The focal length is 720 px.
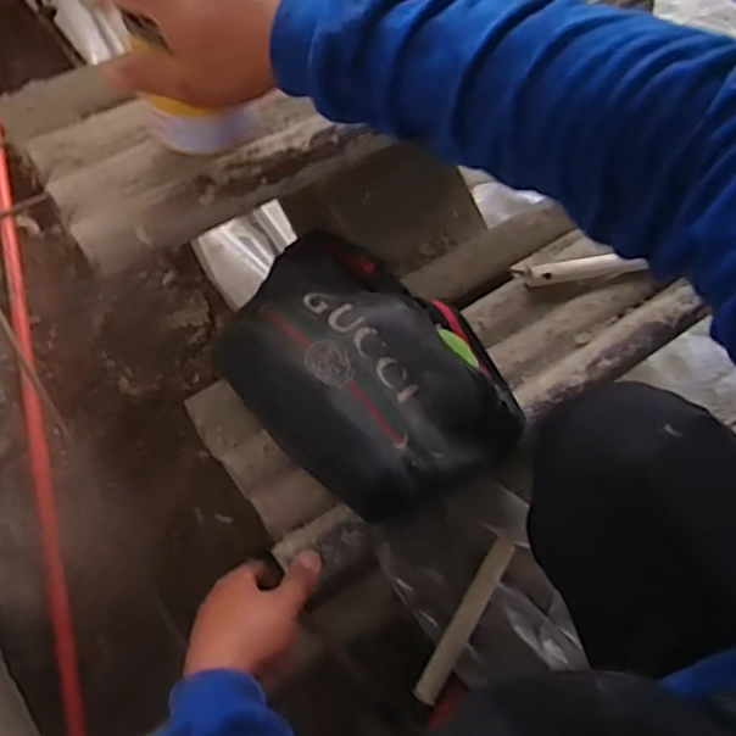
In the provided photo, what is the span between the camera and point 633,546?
1.771 ft

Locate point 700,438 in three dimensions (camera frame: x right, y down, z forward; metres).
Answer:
(0.243, 0.051, 0.530)

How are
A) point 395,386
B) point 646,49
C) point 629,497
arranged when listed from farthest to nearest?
point 395,386
point 629,497
point 646,49

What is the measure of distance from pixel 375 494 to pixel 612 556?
18.9cm

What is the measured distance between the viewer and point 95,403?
96.8cm

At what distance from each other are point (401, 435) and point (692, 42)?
0.347 m

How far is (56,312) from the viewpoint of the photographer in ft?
3.472

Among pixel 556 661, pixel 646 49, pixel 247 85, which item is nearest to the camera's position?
pixel 646 49

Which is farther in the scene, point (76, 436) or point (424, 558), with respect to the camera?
point (76, 436)

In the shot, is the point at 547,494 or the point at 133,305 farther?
the point at 133,305

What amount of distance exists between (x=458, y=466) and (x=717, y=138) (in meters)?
0.340

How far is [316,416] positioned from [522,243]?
0.312 metres

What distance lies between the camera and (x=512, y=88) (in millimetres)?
364

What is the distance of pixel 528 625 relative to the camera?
31.43 inches

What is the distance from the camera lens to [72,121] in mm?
616

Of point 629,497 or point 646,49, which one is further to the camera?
point 629,497

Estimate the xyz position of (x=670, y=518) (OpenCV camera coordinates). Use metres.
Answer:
(0.217, 0.108, 0.518)

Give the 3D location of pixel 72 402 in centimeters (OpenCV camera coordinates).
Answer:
(-39.7, 4.7, 97.2)

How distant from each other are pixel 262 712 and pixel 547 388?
0.371 meters

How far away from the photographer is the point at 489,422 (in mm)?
598

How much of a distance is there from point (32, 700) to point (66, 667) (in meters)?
0.050

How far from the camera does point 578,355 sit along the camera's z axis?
0.690 metres

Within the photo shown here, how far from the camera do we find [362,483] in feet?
1.937
